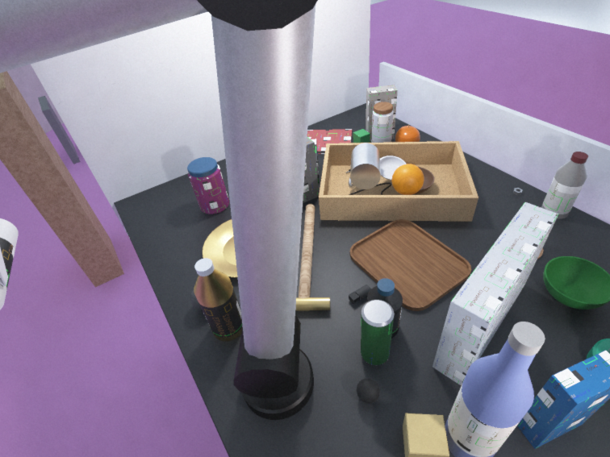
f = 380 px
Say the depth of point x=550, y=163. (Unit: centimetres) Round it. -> 104cm
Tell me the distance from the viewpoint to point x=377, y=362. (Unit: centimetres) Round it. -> 68cm
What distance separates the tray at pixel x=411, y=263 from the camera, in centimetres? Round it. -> 86cm
